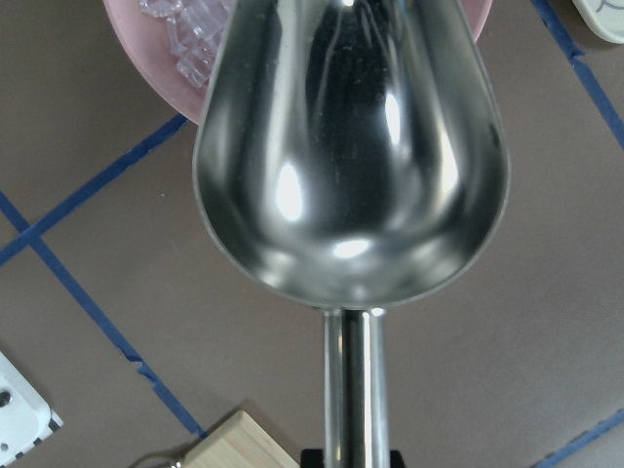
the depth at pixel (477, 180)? That's 0.117 meters.
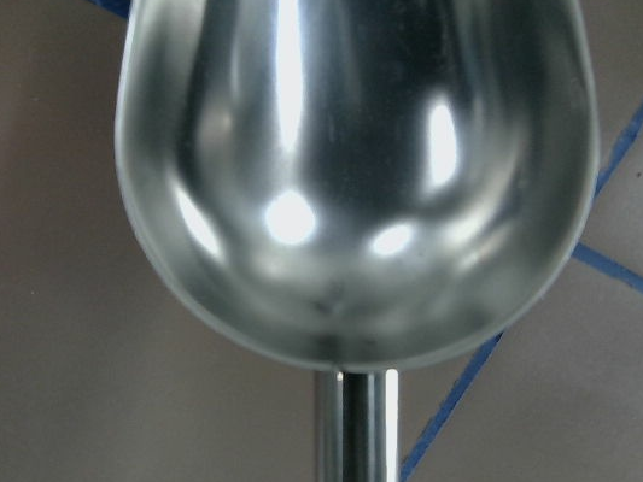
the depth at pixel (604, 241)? That's 0.358 meters.
